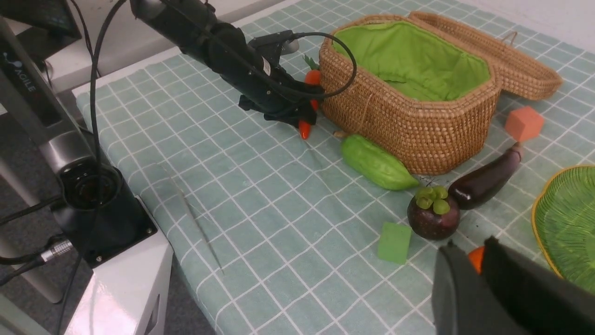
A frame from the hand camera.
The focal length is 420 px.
Quick one: the surface at column 61, row 274 or the surface at column 365, row 224, which is farther out from the camera?
[A] the surface at column 365, row 224 [B] the surface at column 61, row 274
[B]
Which of these two is further from the camera: the surface at column 203, row 217, the surface at column 303, row 49?
[A] the surface at column 303, row 49 [B] the surface at column 203, row 217
[A]
How far from the surface at column 57, row 115 is the surface at column 365, row 224?
[A] 78.7cm [B] 38.9cm
[B]
Check if the surface at column 534, row 270 is closer to camera than the surface at column 336, row 155.
[A] No [B] Yes
[B]
If I'm looking through this camera, how far away is the surface at column 57, row 115?
[A] 31.7cm [B] 44.8cm
[B]
